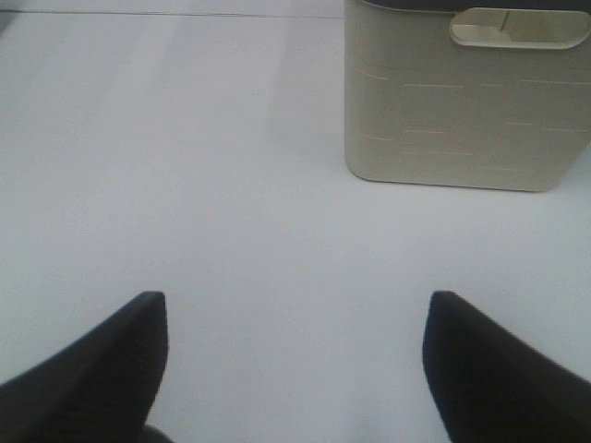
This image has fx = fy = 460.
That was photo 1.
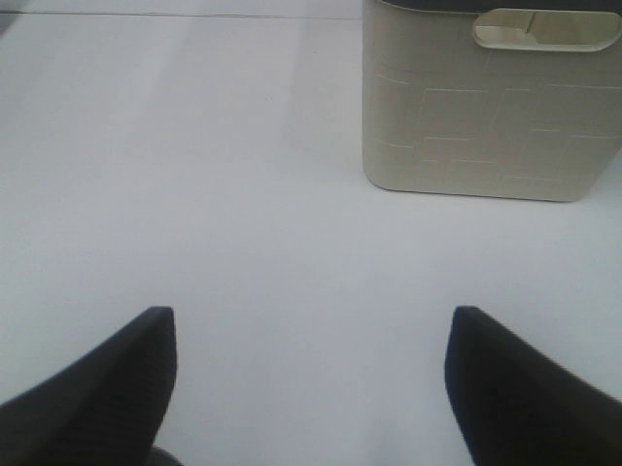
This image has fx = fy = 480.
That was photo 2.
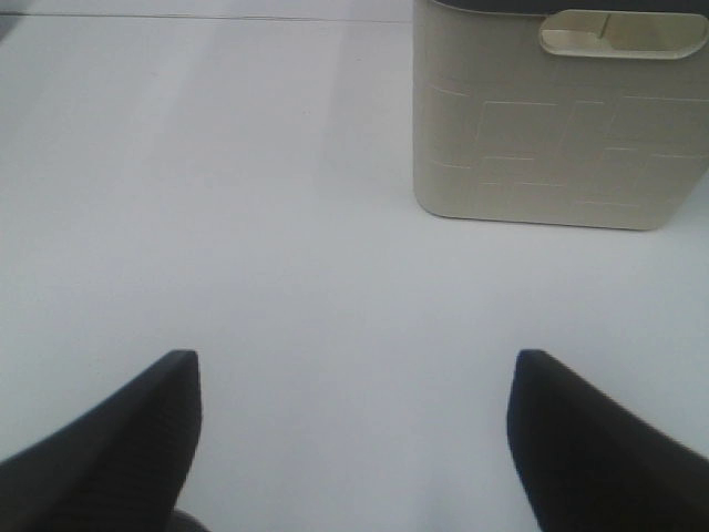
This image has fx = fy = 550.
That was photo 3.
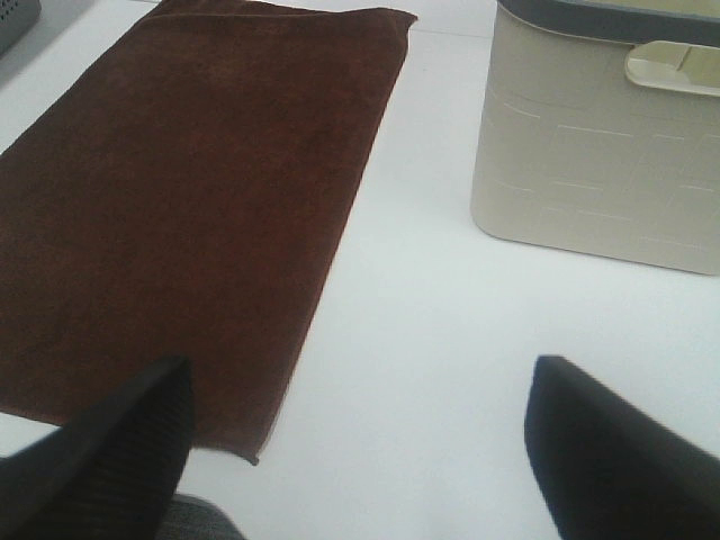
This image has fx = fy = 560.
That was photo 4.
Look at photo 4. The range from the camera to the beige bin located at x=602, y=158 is fifteen inches.
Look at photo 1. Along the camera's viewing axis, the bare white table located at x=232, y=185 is nineteen inches out.
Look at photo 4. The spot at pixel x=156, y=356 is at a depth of sixteen inches.
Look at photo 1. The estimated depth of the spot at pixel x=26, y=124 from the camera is twenty-one inches.
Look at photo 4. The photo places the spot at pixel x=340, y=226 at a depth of nineteen inches.
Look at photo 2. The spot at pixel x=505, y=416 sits four inches from the camera.
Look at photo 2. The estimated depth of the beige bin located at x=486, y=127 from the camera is sixteen inches.
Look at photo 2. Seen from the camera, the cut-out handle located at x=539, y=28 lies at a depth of twenty-three inches.
